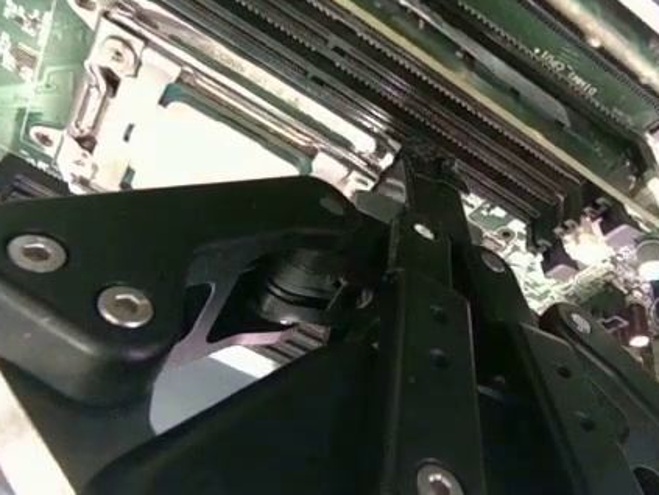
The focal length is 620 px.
**Range to point 100,452? Tell me briefly.**
0.068 metres from the camera.

**How far is point 555,126 located from point 100,452? Tell me briefly.**
Just about 0.116 metres.

**Give the 3D distance separating point 14,95 and point 50,25. Tell me briefly.**
roughly 0.031 metres

**Need the farther of point 209,232 and point 50,25 from the camera. Tell me briefly.**
My answer is point 50,25.

